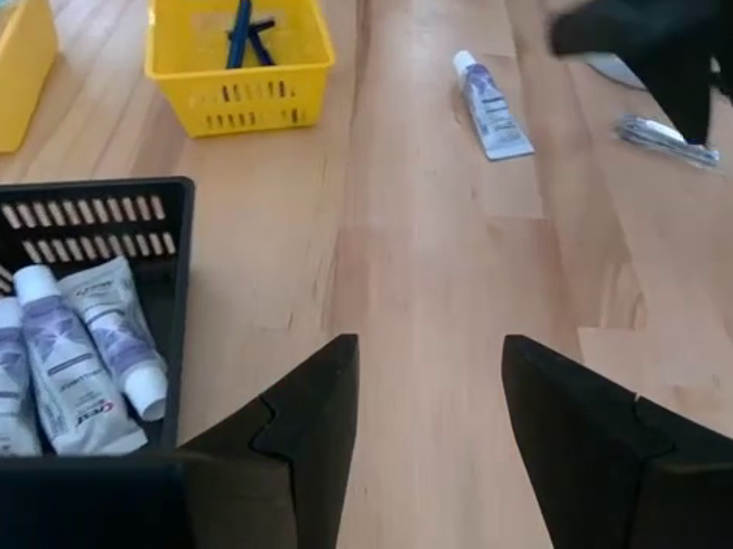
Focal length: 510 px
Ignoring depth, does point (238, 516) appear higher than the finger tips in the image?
No

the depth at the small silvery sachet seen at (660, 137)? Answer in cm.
38.0 centimeters

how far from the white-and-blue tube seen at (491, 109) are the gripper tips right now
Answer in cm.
30.3 centimeters

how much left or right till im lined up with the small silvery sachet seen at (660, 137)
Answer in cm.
Right: 19.5 centimeters

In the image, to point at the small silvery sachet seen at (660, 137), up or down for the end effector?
Up

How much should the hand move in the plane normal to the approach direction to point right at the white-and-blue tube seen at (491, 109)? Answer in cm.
Right: 6.4 centimeters, up: 4.3 centimeters

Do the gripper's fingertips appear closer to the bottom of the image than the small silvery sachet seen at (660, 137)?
Yes

